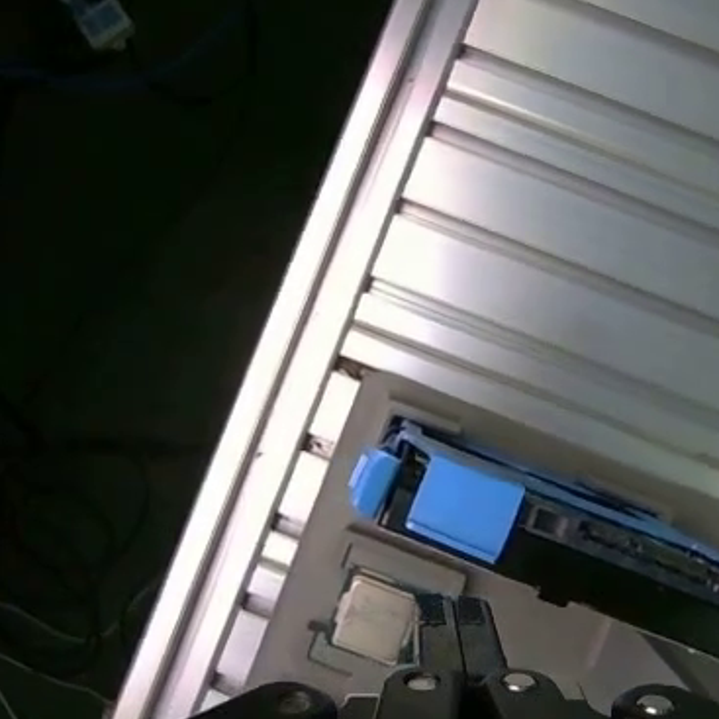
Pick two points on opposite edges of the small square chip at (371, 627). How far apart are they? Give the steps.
True size ≈ 3.4 cm
Endpoints: (361, 654), (389, 583)
Apparent size = √((389 − 361)² + (654 − 583)²) = 76 px
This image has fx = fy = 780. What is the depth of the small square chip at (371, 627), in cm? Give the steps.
Depth = focal length × true size / apparent size = 780 × 3.4 / 76 = 34.9 cm
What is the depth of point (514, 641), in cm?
34.9
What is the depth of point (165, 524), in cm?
120.2
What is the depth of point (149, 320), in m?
1.210
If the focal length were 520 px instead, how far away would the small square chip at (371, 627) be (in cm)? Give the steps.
Depth = focal length × true size / apparent size = 520 × 3.4 / 76 = 23.3 cm
